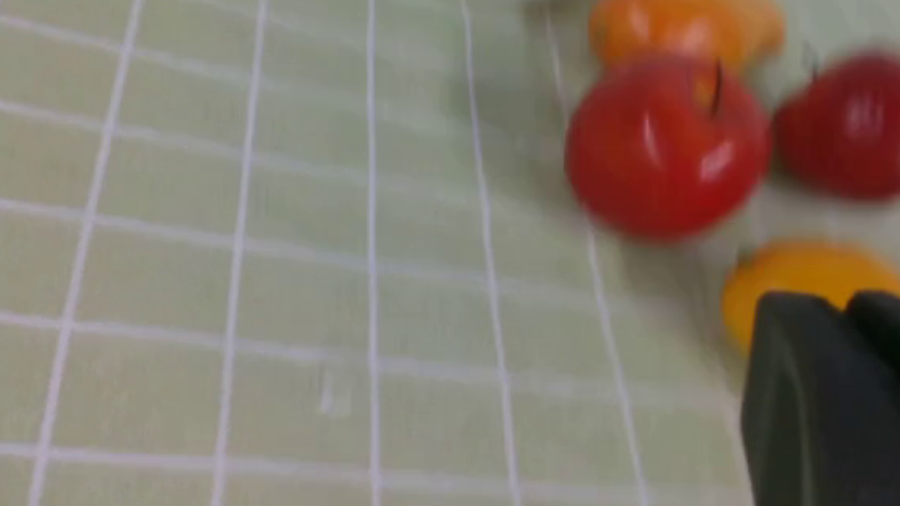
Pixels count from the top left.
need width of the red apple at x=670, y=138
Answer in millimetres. 78 millimetres
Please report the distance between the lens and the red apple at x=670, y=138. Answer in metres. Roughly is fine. 0.36 metres
